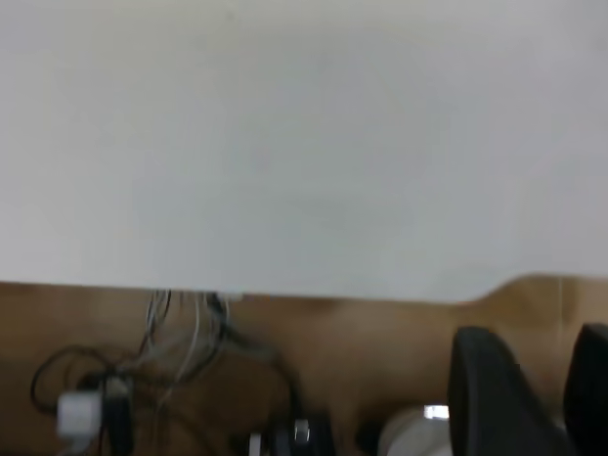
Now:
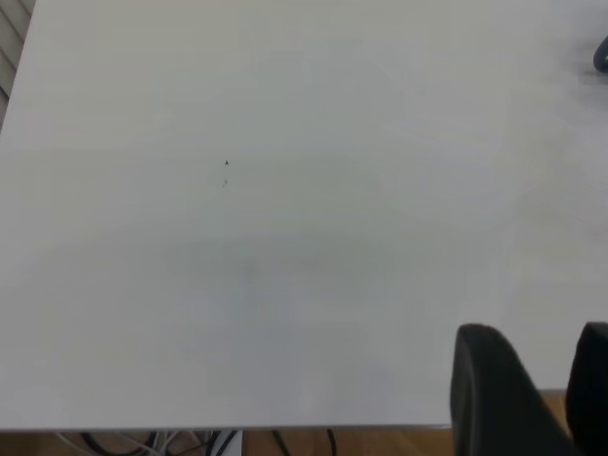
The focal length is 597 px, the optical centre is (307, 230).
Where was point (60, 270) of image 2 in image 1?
[50, 115]
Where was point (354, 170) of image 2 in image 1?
[382, 11]
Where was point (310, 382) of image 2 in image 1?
[317, 252]
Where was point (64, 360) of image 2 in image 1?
[63, 214]
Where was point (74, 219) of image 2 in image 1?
[61, 54]
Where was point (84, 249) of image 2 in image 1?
[75, 91]
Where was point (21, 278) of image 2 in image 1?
[8, 121]
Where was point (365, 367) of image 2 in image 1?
[374, 240]
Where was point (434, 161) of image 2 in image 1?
[477, 4]
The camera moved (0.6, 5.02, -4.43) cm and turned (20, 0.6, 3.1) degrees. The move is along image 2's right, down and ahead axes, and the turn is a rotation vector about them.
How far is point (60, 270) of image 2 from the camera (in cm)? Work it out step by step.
Same point in image 1: (50, 115)
Lens distortion: small
Without the rotation = (50, 115) rotated by (-20, -0.6, -3.1) degrees = (43, 340)
Shift in y = 340 - 270 = 70 px
Pixels from centre = 340 - 230 = 110 px
Depth = (focal length × move down - pixels from centre × move ahead) / shift = (597 × 5.02 - 110 × (-4.43)) / 70 = (2996.94 - (-487.3)) / 70 = 3484.24 / 70 = 49.8 cm
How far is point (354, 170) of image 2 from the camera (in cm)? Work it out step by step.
Same point in image 1: (382, 11)
Lens distortion: small
Without the rotation = (382, 11) rotated by (-20, -0.6, -3.1) degrees = (365, 225)
Shift in y = 225 - 170 = 55 px
Pixels from centre = 225 - 230 = -5 px
Depth = (focal length × move down - pixels from centre × move ahead) / shift = (597 × 5.02 - (-5) × (-4.43)) / 55 = (2996.94 - 22.15) / 55 = 2974.79 / 55 = 54.1 cm
